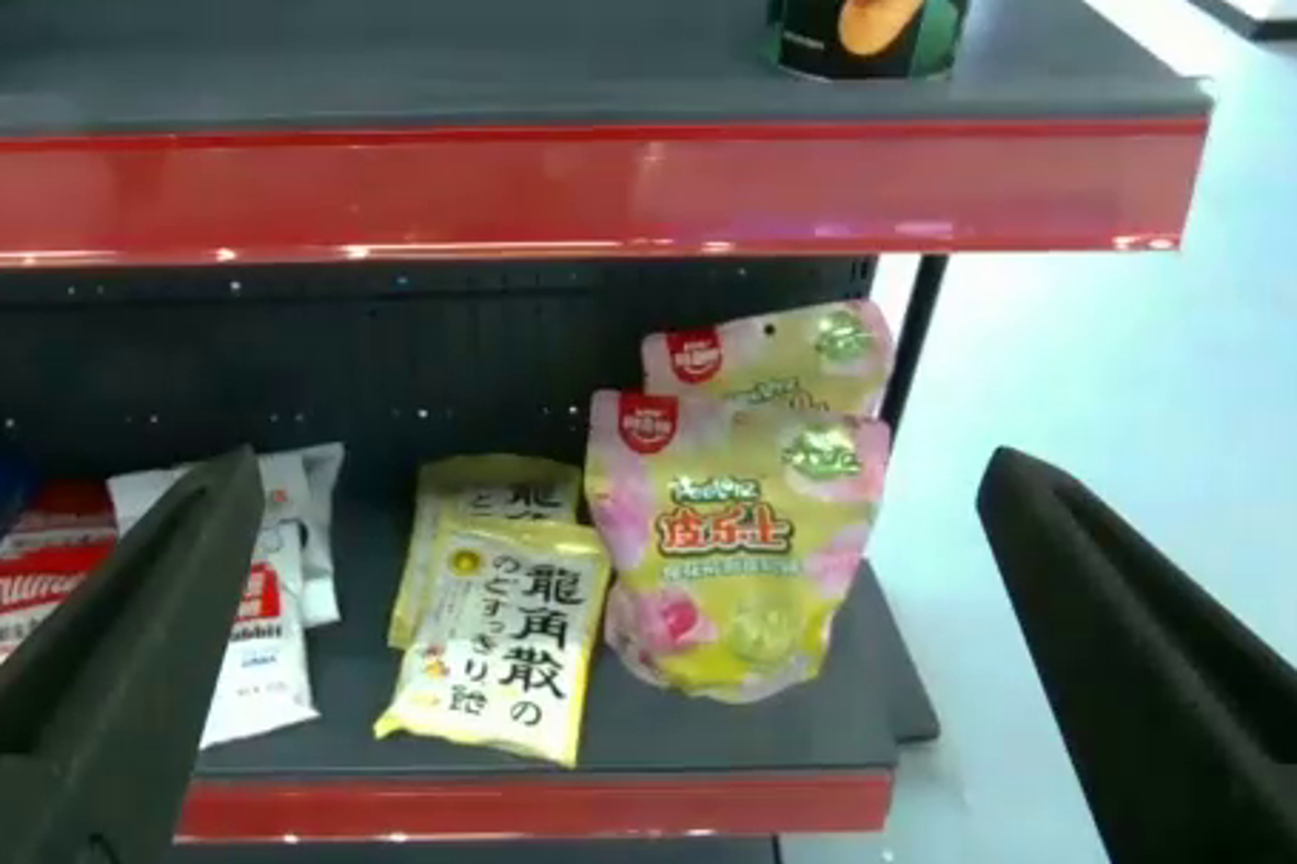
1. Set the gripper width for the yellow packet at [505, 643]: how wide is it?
4.7 in
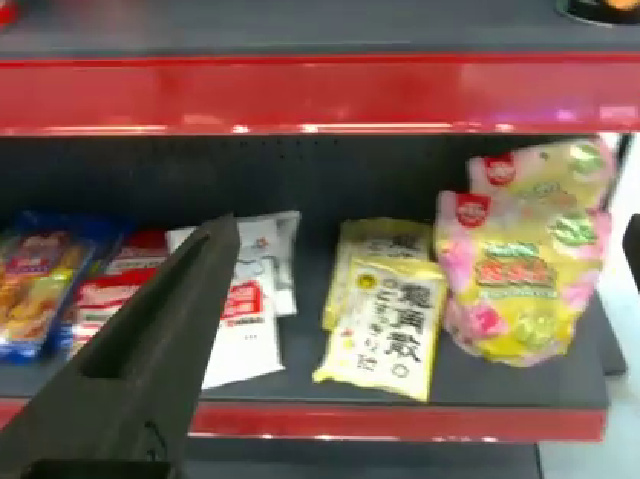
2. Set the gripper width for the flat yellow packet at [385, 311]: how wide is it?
4.6 in
